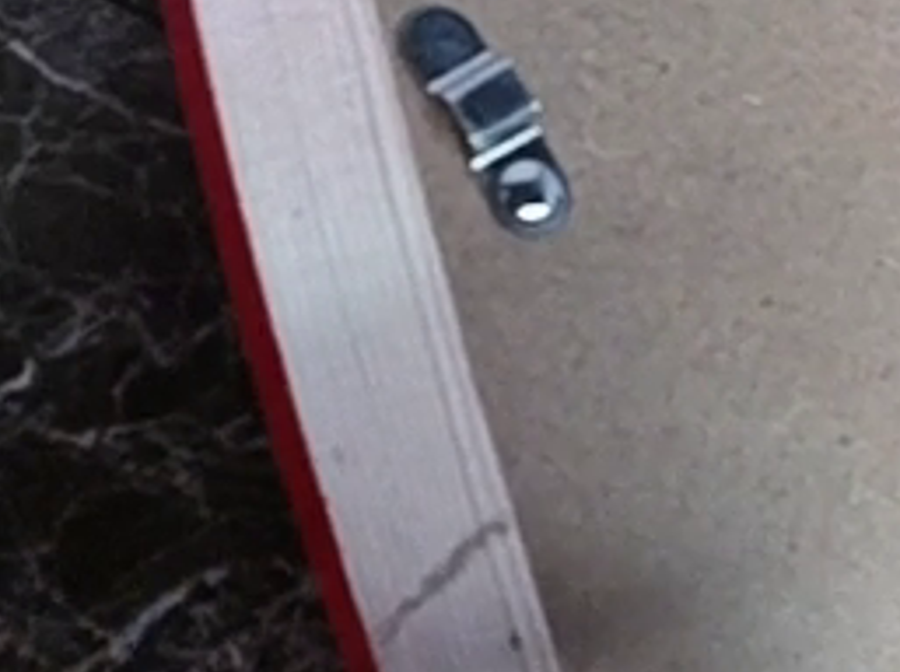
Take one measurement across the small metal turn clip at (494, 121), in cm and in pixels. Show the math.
True size ≈ 2.5 cm
Opposite edges: (430, 9), (555, 228)
Size in pixels = √((555 - 430)² + (228 - 9)²) = 252 px
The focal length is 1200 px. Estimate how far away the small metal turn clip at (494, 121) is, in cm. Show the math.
Depth = focal length × true size / size in pixels = 1200 × 2.5 / 252 = 11.9 cm
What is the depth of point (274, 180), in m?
0.100
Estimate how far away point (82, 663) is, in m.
0.100
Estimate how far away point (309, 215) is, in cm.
10.1
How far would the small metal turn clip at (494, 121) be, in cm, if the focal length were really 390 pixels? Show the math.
Depth = focal length × true size / size in pixels = 390 × 2.5 / 252 = 3.9 cm
